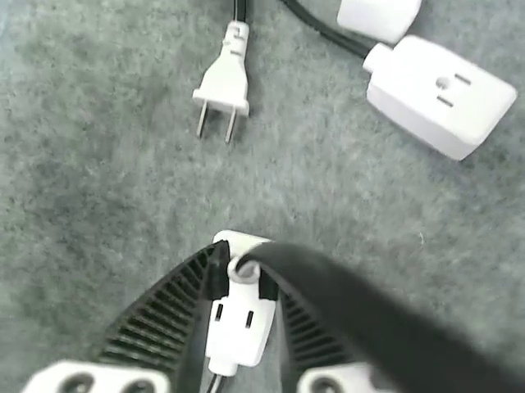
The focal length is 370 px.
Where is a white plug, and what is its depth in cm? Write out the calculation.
Location: (447, 101)
Endpoints: (369, 53), (492, 129)
Size in the image = √((492 - 369)² + (129 - 53)²) = 145 px
Physical size ≈ 5.6 cm
Distance = focal length × physical size / size in the image = 370 × 5.6 / 145 = 14.3 cm
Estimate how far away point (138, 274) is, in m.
0.16
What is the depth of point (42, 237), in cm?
16.4
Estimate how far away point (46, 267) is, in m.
0.16
